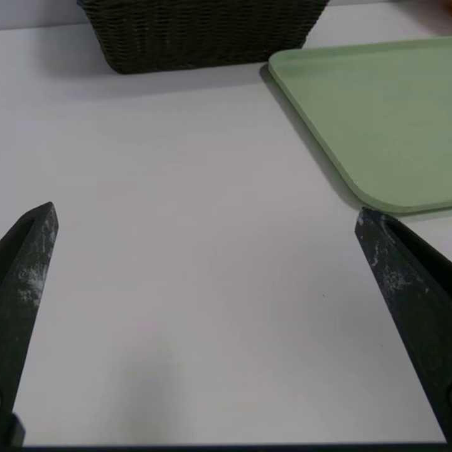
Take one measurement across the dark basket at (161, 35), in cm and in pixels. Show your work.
Real size ≈ 24.0 cm
Edges: (96, 36), (306, 36)
Size in pixels = 306 − 96 = 210 px
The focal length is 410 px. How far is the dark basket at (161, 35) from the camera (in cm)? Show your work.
Distance = focal length × real size / size in pixels = 410 × 24.0 / 210 = 46.9 cm
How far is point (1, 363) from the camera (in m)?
0.08
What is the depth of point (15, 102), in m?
0.43
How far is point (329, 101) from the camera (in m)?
0.42
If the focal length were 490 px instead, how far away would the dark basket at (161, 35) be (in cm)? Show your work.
Distance = focal length × real size / size in pixels = 490 × 24.0 / 210 = 56.0 cm
